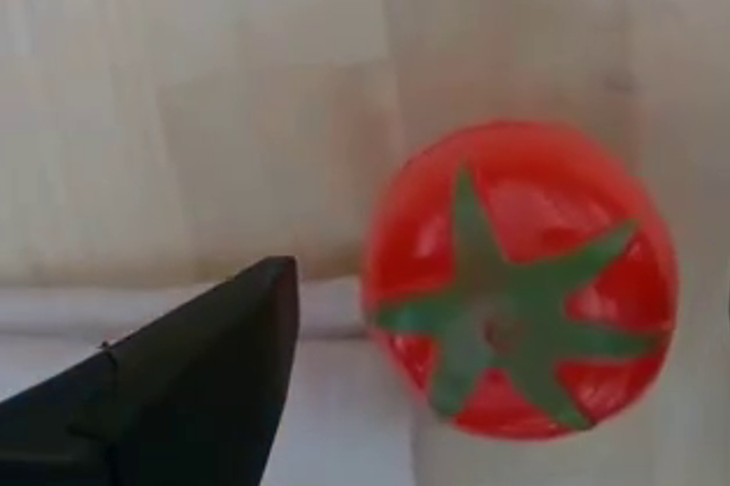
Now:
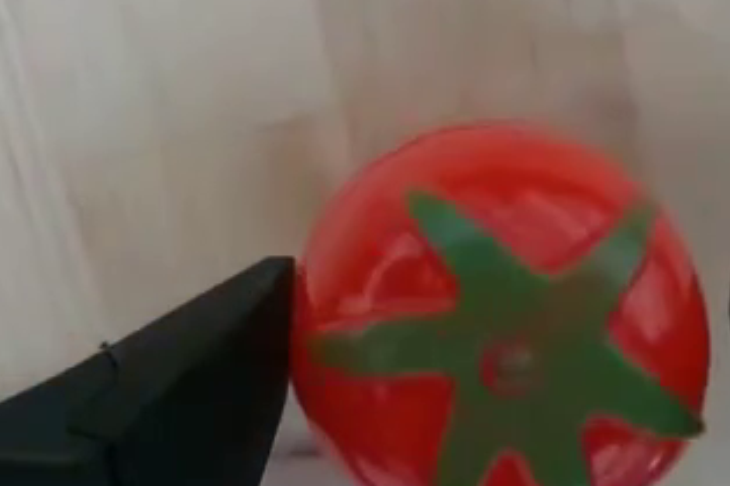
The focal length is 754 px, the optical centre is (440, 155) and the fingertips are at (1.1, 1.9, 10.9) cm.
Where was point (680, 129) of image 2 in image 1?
[671, 107]
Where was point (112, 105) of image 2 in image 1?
[204, 39]
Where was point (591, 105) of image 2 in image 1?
[602, 82]
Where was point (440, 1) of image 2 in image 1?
out of view
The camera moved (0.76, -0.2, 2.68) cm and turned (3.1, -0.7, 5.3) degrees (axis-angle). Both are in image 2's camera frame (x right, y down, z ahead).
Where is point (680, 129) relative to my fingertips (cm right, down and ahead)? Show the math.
Match in image 1: (671, 107)
Lens distortion: small
With the camera's turn undone = (671, 107) rotated by (-3.1, 0.7, -5.3) degrees = (677, 126)
Shift in x = 677 − 680 = -3 px, too small to triangulate
Depth ≈ 12.6 cm
Right of the camera = (x − centre x) × depth / focal length = (680 − 440) × 12.6 / 754 = 4.0 cm
Down from the camera = (y − centre y) × depth / focal length = (129 − 155) × 12.6 / 754 = -0.4 cm
Offset = (right, down, depth) − fingertips = (4.0, -0.4, 12.6) − (1.1, 1.9, 10.9) = (2.9, -2.3, 1.7) cm
Would the fingertips close on that exact spot? no
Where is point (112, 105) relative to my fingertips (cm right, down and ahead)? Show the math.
Match in image 1: (204, 39)
Lens distortion: small
With the camera's turn undone = (204, 39) rotated by (-3.1, 0.7, -5.3) degrees = (208, 102)
Shift in x = 208 − 112 = 96 px
Pixels from centre = 208 − 440 = -232 px
Depth = (focal length × move right − pixels from centre × move ahead) / shift = (754 × 0.76 − (-232) × 2.68) / 96 = (573.04 − (-621.76)) / 96 = 1194.8 / 96 = 12.4 cm
Right of the camera = (x − centre x) × depth / focal length = (112 − 440) × 12.4 / 754 = -5.4 cm
Down from the camera = (y − centre y) × depth / focal length = (105 − 155) × 12.4 / 754 = -0.8 cm
Offset = (right, down, depth) − fingertips = (-5.4, -0.8, 12.4) − (1.1, 1.9, 10.9) = (-6.5, -2.7, 1.5) cm
Would the fingertips close on that exact spot? no
